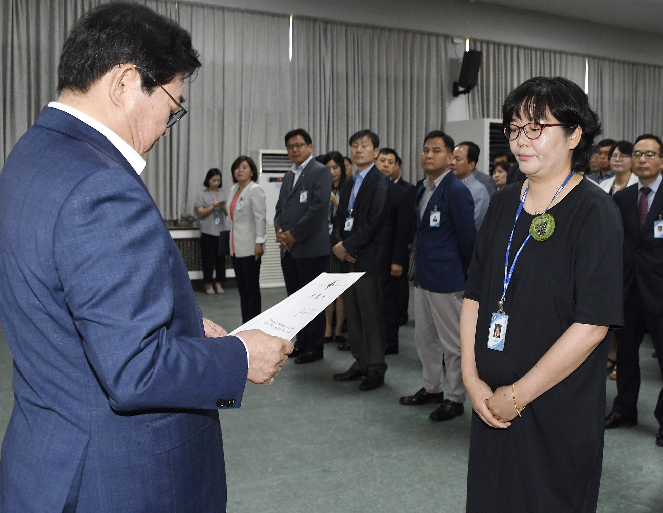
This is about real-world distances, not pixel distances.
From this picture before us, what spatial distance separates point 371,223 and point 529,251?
2404 millimetres

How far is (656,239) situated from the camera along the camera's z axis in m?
3.05

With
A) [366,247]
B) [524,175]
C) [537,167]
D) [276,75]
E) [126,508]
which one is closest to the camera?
[126,508]

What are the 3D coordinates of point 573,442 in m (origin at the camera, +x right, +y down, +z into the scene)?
(0.56, 0.43, 1.37)

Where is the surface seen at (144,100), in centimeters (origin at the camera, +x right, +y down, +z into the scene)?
(-31, -26, 98)

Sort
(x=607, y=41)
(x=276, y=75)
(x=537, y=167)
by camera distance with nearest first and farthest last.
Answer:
(x=537, y=167) → (x=276, y=75) → (x=607, y=41)

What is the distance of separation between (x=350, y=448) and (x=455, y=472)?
536mm

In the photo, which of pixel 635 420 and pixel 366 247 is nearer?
pixel 635 420

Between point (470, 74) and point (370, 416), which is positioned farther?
point (470, 74)

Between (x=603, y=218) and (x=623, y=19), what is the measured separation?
1001cm

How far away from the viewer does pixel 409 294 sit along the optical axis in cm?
760

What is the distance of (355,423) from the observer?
3236 mm

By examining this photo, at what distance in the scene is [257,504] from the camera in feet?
7.77

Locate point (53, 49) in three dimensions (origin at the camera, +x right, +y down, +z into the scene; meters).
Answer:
(-3.15, -2.34, 6.69)

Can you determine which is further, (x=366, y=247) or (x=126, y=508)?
(x=366, y=247)

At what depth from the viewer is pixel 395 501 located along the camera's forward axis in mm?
2386

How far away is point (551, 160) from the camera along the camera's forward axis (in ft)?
4.77

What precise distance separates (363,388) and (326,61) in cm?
559

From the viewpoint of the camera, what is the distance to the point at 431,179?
11.8 feet

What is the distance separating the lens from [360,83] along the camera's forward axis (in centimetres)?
838

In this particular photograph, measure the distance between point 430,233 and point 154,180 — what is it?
4871 millimetres

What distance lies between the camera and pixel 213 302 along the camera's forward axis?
685 centimetres

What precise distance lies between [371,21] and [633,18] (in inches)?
180
